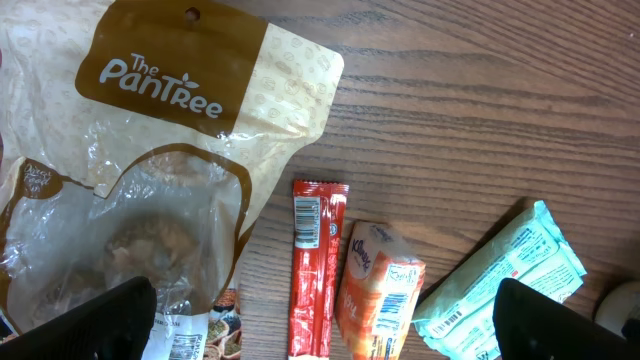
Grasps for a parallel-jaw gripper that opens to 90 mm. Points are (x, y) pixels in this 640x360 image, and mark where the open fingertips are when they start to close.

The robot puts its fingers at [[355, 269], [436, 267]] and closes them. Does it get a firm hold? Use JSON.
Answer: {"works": true}

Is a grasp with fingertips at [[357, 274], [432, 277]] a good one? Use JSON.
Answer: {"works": true}

